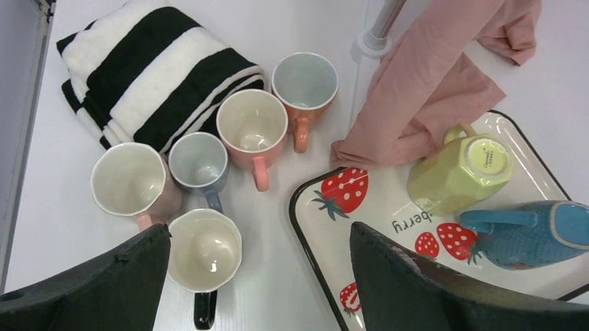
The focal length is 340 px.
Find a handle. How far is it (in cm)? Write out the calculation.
Location: (205, 298)
Opposite edges: (203, 330), (206, 293)
Size in the image = sqrt((206 - 203)^2 + (330 - 293)^2) = 37 px
Actual size: about 3.5 cm
Depth = focal length * actual size / size in the image = 340 * 3.5 / 37 = 32.2 cm
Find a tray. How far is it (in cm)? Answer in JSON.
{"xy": [558, 281], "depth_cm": 42.5}
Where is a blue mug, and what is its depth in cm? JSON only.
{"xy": [530, 237], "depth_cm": 36.6}
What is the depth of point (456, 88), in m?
0.499
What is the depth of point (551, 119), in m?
0.492
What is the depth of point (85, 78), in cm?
46.9
